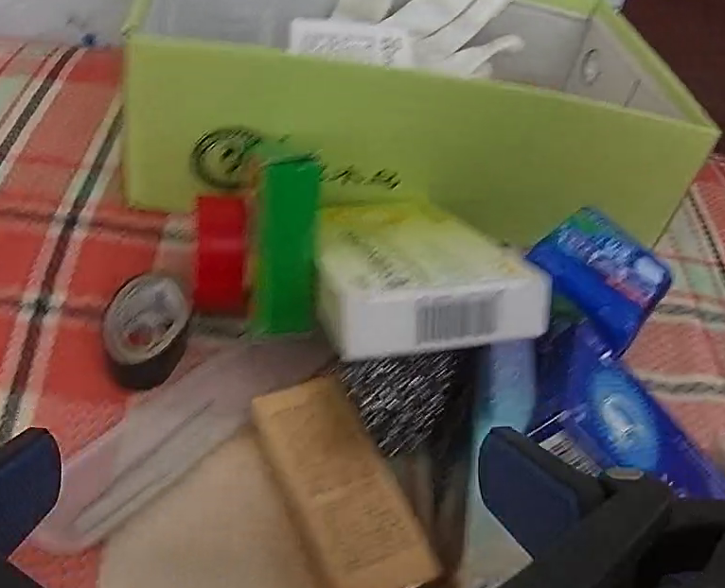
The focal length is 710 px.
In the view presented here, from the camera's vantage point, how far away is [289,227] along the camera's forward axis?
0.749ft

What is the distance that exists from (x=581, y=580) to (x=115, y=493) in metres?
0.18

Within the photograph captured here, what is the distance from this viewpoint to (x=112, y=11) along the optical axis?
40.2cm

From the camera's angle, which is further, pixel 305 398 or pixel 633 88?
pixel 633 88

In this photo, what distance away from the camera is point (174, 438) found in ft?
0.77

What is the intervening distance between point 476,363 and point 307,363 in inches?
2.60

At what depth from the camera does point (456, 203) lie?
32.5 centimetres

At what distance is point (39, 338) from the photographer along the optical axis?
0.808ft

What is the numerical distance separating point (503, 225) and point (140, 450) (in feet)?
0.66

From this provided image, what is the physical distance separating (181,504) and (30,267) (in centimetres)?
12.2

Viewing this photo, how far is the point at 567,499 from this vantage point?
4.10 inches

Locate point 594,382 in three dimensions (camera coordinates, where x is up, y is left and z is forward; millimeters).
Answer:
(-30, -79, 229)

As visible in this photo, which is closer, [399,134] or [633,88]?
[399,134]

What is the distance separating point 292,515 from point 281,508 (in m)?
0.01

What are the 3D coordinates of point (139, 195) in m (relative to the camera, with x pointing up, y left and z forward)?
(0.044, 0.098, 0.298)

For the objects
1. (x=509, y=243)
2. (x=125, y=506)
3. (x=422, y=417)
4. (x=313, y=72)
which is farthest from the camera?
(x=509, y=243)

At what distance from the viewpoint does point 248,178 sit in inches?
11.74

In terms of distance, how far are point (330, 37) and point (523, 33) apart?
0.14 m

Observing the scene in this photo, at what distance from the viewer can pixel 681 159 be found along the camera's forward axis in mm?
316

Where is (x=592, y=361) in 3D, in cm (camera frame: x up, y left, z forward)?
(-2.4, -8.1, 23.7)

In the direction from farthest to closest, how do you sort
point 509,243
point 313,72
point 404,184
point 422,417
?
point 509,243 > point 404,184 > point 313,72 > point 422,417

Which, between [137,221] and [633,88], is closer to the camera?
[137,221]

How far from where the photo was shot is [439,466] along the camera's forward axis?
0.23 meters
